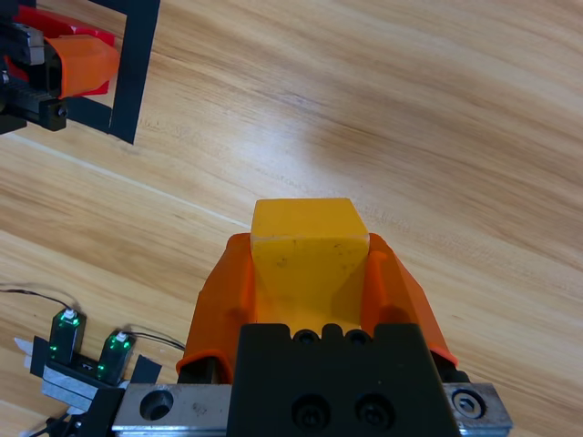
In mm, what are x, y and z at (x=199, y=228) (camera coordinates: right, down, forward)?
(-73, 2, 284)

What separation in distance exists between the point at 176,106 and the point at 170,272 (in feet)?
0.449

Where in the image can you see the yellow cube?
(309, 247)

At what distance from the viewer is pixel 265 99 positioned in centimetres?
24.0

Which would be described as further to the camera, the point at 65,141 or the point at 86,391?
the point at 86,391

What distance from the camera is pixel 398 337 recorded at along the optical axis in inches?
3.17

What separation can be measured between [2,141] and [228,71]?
0.633 feet

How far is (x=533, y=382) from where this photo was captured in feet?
0.990

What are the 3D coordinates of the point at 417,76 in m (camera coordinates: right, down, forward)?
(0.079, -0.094, 0.223)

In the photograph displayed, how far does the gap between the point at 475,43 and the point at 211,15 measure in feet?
0.537

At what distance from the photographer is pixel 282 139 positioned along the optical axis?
0.250 meters

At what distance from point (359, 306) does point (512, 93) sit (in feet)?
0.588

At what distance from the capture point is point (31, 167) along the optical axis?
28.3cm

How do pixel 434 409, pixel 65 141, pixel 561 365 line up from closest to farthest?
pixel 434 409 → pixel 65 141 → pixel 561 365

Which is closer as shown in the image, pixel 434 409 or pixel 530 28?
pixel 434 409

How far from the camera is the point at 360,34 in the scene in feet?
0.716

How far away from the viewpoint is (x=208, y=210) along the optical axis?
0.911ft

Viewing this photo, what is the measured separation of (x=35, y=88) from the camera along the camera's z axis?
17.9 cm
